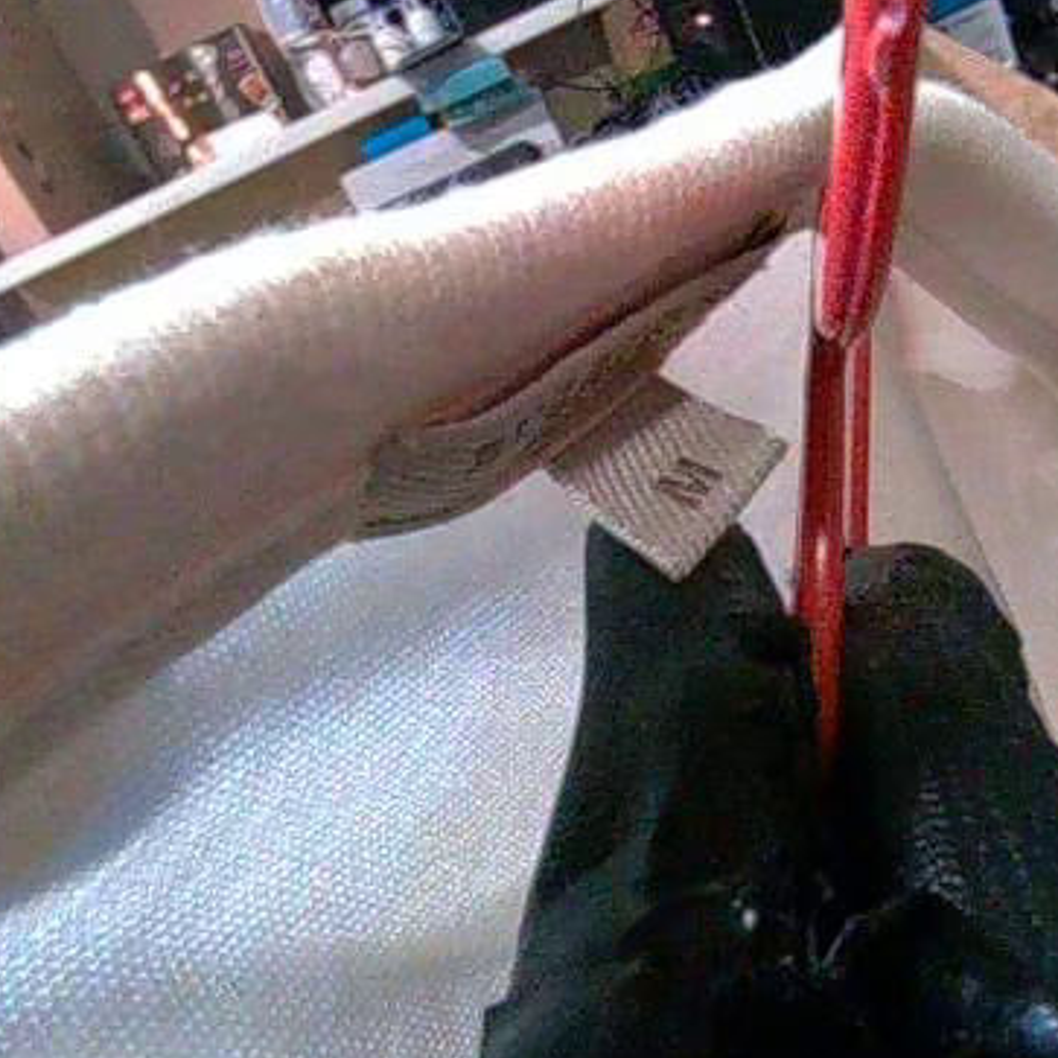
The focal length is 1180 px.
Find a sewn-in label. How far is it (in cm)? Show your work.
Pixel: (668, 473)
Opposite edges: (616, 417), (735, 520)
Size in pixels = sqrt((735 - 616)^2 + (520 - 417)^2) = 157 px
Physical size: about 1.1 cm
Distance = focal length * physical size / size in pixels = 1180 * 1.1 / 157 = 8.3 cm
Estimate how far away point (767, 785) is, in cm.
6.4
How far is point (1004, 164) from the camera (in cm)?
9.6
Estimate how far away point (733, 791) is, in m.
0.063
